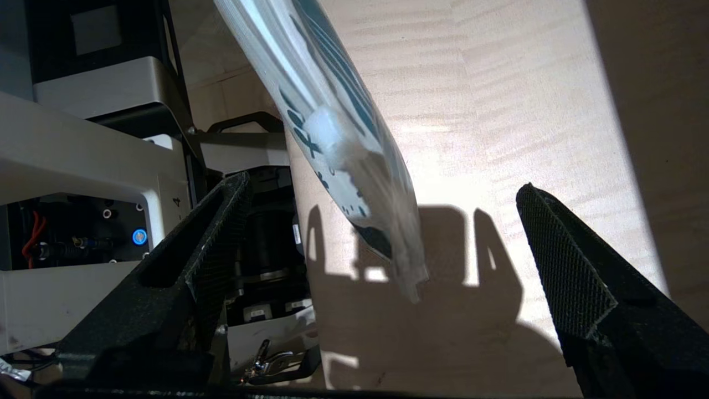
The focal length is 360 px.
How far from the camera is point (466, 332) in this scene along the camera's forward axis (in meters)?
0.209

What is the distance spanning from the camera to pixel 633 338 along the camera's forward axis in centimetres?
6.3

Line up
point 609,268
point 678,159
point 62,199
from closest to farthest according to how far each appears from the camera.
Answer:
point 609,268
point 678,159
point 62,199

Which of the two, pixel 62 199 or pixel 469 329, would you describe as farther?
pixel 62 199

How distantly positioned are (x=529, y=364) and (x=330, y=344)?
0.385ft

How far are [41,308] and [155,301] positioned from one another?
0.623 ft

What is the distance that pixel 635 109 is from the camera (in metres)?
0.206

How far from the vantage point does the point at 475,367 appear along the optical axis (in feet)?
0.677

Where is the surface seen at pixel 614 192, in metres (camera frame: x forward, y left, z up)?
(0.203, -0.149, 0.004)

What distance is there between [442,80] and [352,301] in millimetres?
150

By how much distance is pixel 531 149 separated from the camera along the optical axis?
0.699ft

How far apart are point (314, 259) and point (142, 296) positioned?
0.167 meters

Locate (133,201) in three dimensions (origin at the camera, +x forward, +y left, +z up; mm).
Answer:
(322, 201, -2)

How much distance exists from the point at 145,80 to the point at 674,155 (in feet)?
1.452

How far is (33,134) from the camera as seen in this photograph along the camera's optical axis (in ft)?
0.696

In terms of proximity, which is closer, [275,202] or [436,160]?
[436,160]

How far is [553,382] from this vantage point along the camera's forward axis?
7.82 inches

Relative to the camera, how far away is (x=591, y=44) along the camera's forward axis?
214 millimetres

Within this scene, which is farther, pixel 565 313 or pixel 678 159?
pixel 678 159

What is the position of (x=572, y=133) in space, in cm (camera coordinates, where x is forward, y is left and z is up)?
(21.0, -12.9, 3.9)

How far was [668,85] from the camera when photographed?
0.204 metres

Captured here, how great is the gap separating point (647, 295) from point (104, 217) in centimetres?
44.2

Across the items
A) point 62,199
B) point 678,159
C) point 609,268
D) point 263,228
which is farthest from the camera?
point 263,228
